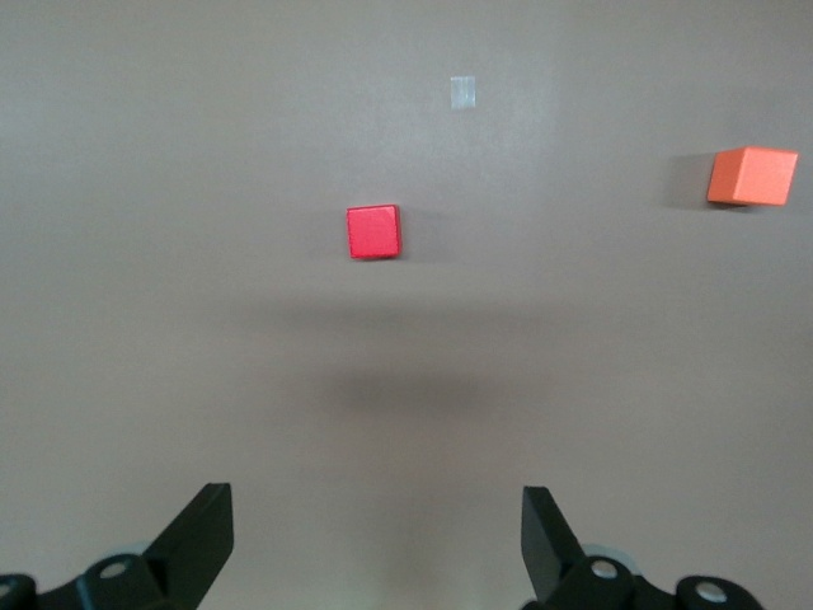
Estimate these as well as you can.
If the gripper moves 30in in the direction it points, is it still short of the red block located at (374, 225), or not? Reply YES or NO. NO.
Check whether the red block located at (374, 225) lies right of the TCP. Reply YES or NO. NO.
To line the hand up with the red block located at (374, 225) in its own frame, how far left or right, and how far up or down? Left: 1.0in, then up: 4.6in.
